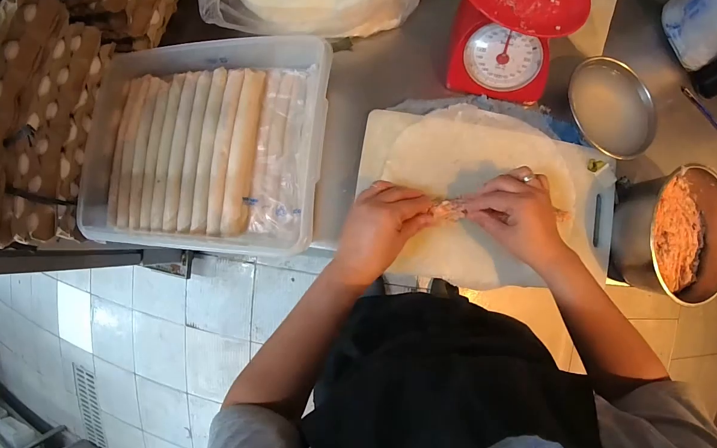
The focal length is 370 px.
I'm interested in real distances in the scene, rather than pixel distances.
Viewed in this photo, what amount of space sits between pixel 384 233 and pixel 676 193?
46.3 cm

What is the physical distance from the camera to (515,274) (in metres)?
0.448

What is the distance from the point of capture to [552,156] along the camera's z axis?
0.456 metres

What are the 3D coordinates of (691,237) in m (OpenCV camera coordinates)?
(0.508, 0.023, 0.397)

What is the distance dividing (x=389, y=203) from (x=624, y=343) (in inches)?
11.55

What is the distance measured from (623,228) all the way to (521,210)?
0.224m

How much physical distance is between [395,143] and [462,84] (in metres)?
0.130

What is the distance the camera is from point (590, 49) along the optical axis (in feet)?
1.524

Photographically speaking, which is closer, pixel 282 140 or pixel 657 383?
pixel 657 383

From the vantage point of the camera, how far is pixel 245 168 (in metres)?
0.468

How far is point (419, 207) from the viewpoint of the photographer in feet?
1.430

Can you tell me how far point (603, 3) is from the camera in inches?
18.52

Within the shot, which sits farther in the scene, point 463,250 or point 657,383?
point 463,250

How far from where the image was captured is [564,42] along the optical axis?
0.480 meters

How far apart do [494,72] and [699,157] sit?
17.27 inches

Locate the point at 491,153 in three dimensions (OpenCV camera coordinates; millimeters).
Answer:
(176, -96, 466)

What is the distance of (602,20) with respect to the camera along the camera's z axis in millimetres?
470

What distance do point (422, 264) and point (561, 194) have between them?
0.218 meters

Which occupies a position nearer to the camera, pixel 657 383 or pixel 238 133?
pixel 657 383

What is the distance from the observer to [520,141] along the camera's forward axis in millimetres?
465

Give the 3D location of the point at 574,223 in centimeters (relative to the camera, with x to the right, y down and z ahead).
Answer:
(29.9, -0.1, 45.0)
